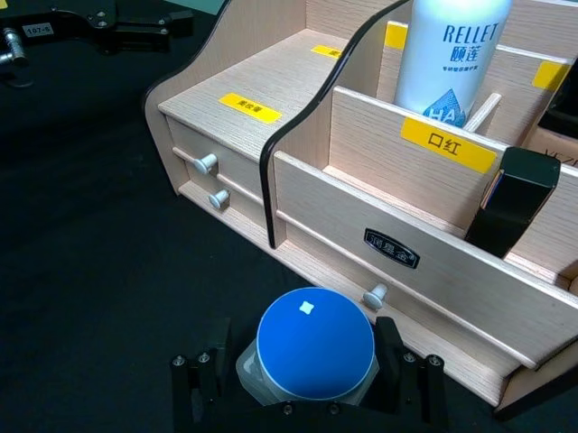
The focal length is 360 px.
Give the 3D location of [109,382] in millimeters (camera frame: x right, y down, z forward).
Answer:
(-102, 96, 204)

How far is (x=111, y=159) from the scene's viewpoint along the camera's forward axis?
34.6 cm

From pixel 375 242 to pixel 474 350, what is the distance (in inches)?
3.23

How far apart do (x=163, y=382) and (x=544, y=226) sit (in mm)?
222

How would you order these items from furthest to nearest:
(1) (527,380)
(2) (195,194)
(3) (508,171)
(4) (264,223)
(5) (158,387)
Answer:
(2) (195,194)
(4) (264,223)
(5) (158,387)
(1) (527,380)
(3) (508,171)

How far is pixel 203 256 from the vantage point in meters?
0.262

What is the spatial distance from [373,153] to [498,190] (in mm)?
93

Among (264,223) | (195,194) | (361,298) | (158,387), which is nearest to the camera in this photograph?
(158,387)

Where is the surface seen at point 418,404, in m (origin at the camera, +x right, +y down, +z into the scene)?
(0.044, 0.063, 0.118)

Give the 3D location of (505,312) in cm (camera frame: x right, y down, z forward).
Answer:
(9.5, 4.1, 15.2)

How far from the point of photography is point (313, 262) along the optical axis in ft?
0.810

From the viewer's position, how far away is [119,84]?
17.79 inches

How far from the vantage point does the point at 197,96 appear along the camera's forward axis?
0.258 metres

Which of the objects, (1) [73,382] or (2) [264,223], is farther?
(2) [264,223]

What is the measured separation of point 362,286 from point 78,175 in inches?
11.00

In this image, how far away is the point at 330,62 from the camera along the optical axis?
28.7cm

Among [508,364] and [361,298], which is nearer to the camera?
[508,364]

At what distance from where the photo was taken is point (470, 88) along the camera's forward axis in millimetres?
181

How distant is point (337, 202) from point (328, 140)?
7.0cm

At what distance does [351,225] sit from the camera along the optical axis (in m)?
0.188

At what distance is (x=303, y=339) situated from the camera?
16.1cm

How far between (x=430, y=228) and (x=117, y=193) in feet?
0.868

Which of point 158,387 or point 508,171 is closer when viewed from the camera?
point 508,171
